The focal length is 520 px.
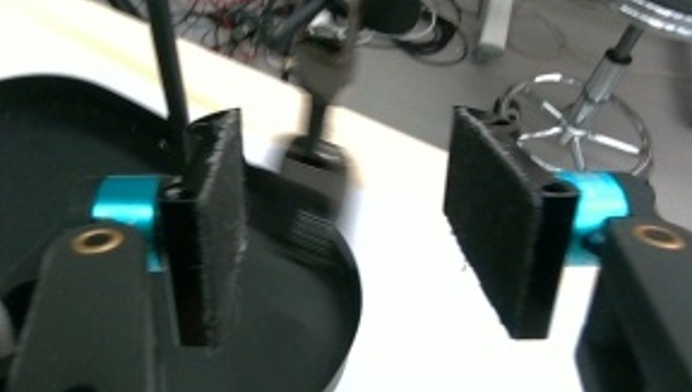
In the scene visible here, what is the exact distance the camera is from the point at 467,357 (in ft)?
0.94

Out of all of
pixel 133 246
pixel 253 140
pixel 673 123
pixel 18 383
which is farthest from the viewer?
pixel 673 123

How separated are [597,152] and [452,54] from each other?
48.2cm

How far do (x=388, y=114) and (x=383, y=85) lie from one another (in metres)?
0.11

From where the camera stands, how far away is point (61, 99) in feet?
1.12

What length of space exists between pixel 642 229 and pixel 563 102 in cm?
143.3

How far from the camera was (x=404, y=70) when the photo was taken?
1.46 meters

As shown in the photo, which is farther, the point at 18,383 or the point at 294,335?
the point at 294,335

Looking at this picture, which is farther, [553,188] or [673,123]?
[673,123]

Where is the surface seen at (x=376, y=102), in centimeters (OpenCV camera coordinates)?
(7.6, -24.7, 137.8)

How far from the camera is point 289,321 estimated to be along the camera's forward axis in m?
0.28

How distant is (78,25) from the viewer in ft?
1.42

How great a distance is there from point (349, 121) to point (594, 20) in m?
1.61

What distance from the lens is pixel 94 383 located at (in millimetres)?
52

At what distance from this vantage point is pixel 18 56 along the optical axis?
382 mm

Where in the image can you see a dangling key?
(320, 73)

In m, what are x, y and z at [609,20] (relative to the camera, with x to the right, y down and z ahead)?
(0.841, -0.565, 1.723)

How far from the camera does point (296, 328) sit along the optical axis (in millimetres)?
279
